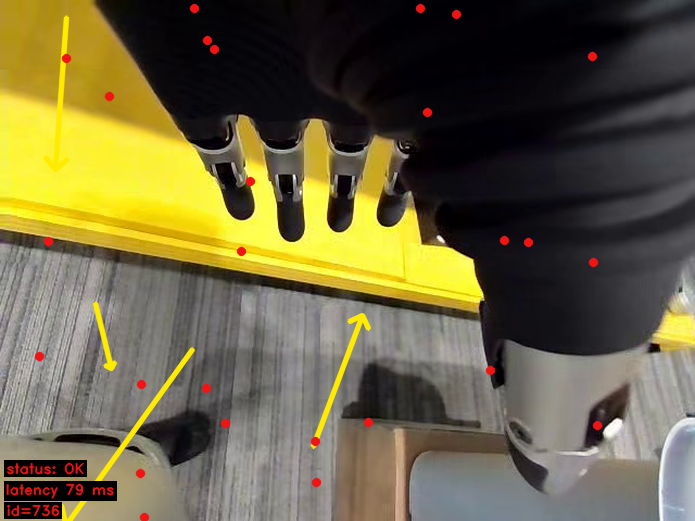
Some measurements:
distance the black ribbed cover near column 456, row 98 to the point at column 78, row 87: 0.51 metres
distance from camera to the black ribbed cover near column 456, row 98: 0.05 metres
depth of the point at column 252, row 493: 0.57 metres
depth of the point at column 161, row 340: 0.58 metres
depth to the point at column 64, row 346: 0.53 metres
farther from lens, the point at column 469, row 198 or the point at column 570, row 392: The point at column 570, row 392
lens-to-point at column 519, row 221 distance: 0.06 metres
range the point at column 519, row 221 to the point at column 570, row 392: 0.05 metres
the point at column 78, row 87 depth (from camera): 0.38 metres
